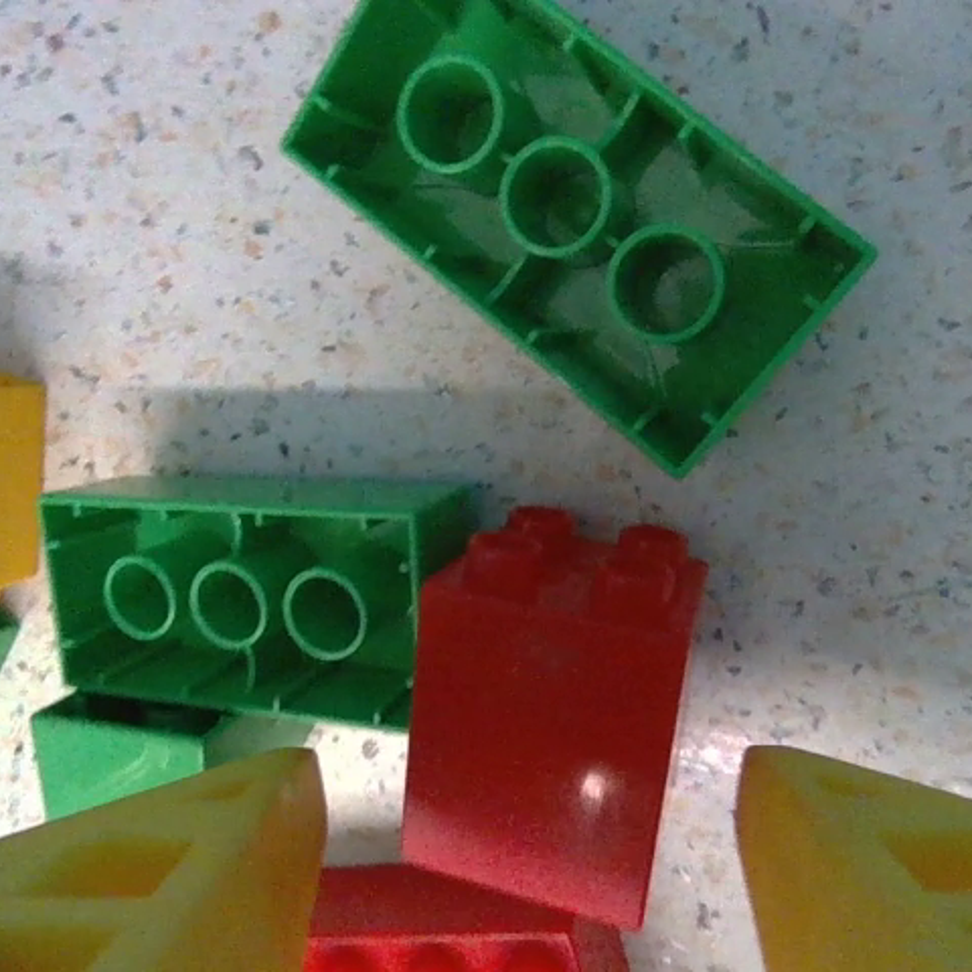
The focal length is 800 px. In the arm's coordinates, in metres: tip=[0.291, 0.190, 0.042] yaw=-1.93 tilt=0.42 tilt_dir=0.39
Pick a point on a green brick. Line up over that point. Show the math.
Green brick: at (106, 748)
Going straight down, the gripper lands at: (529, 788)
Offset right in the image ≈ -0.065 m
Offset up in the image ≈ -0.005 m (measured in the arm's xy plane; from this camera angle, the point appears above the landing spot)
Image right, in the arm's axes = (cos(yaw), sin(yaw)) = (cos(-1.93), sin(-1.93)) = (-0.352, -0.936)
Image up, in the arm's axes = (-sin(yaw), cos(yaw)) = (0.936, -0.352)
Move = offset right * image right + offset up * image up = -0.065 * (-0.352, -0.936) + (-0.005) * (0.936, -0.352) = (0.018, 0.063) m
Goal = tip + move = (0.291, 0.190) + (0.018, 0.063) = (0.309, 0.253) m
Distance to move = sqrt(0.018^2 + 0.063^2) = 0.066 m
Lined up before moving (within 0.02 m)? 0.066 >= 0.02, so no
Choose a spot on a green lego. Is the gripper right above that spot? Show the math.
Green lego: at (642, 254)
Going straight down, the gripper lands at: (529, 788)
Offset right in the image ≈ 0.010 m
Offset up in the image ≈ 0.061 m
Image right, in the arm's axes = (cos(yaw), sin(yaw)) = (cos(-1.93), sin(-1.93)) = (-0.352, -0.936)
Image up, in the arm's axes = (-sin(yaw), cos(yaw)) = (0.936, -0.352)
Move = offset right * image right + offset up * image up = 0.010 * (-0.352, -0.936) + 0.061 * (0.936, -0.352) = (0.054, -0.031) m
Goal = tip + move = (0.291, 0.190) + (0.054, -0.031) = (0.345, 0.159) m
Distance to move = sqrt(0.054^2 + (-0.031)^2) = 0.062 m
Lined up (within 0.02 m)? 0.062 >= 0.02, so no
